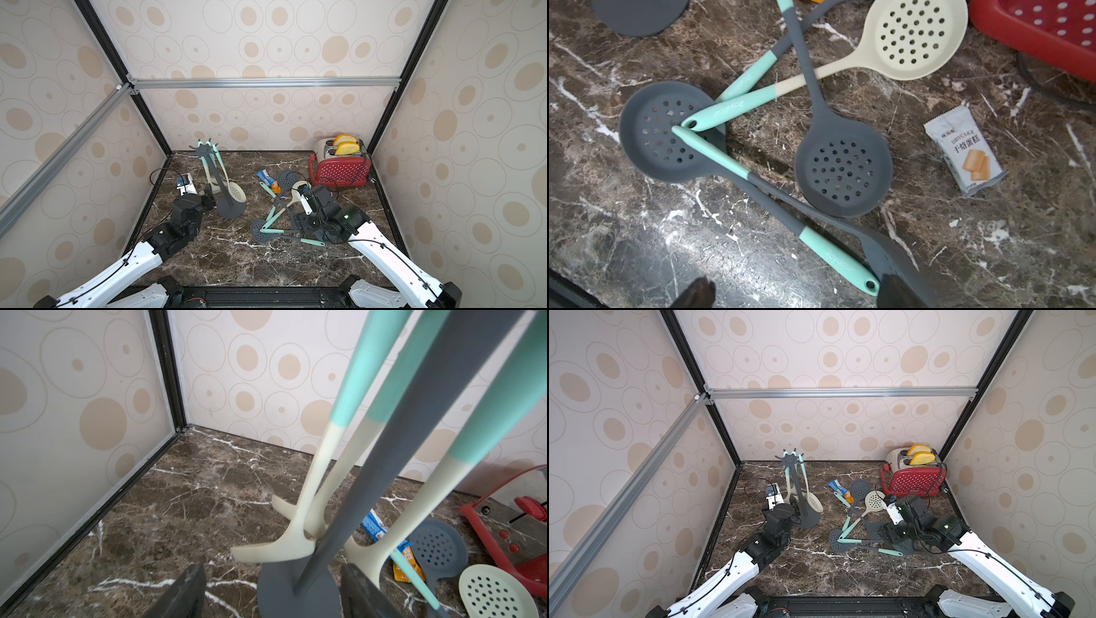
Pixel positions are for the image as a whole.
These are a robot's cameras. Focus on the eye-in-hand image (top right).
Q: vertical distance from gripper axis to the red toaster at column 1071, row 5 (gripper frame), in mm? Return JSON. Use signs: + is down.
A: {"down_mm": -99}
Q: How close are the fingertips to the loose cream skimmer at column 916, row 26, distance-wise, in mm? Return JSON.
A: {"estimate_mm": 290}
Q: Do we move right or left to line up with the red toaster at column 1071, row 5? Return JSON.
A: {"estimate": "right"}
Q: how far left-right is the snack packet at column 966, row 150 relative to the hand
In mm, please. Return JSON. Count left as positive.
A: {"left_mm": -181}
